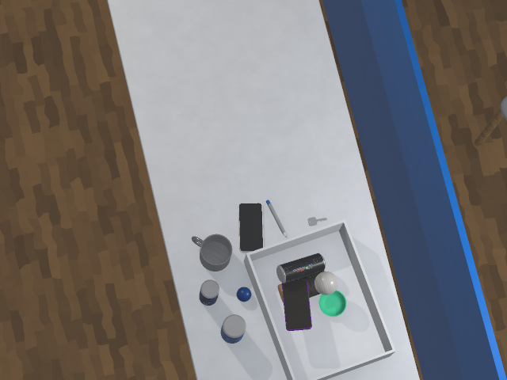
### How far into the scene is the ball @ (325, 283), counting from the camera in feet? Reply in plain English.
The ball @ (325, 283) sits about 14.7 ft away.

### I'd like the distance from the camera to the surface at (177, 331). (Unit: feet) Reply in plain English.
Close to 17.8 ft.

### Give an estimate of the distance between the phone @ (250, 226) and the can @ (300, 267). (Unit: feet) Reply in plain English.
~0.7 ft

### How far does the camera sit from the phone @ (250, 226) in feet? Reply in plain English.
The camera is 15.2 ft from the phone @ (250, 226).

### Give me the depth of the can @ (300, 267). (Unit: feet) Reply in plain English.
It's 14.8 ft away.

### I need the depth offset of the surface at (10, 90) relative to the surface at (320, 232), please. (Unit: feet) Reply in plain English.
By about 3.3 ft.

### Depth reading at the surface at (215, 237) in feet? Reply in plain English.
Depth: 15.0 ft.

### Depth reading at the surface at (255, 275) in feet? Reply in plain English.
Roughly 14.8 ft.

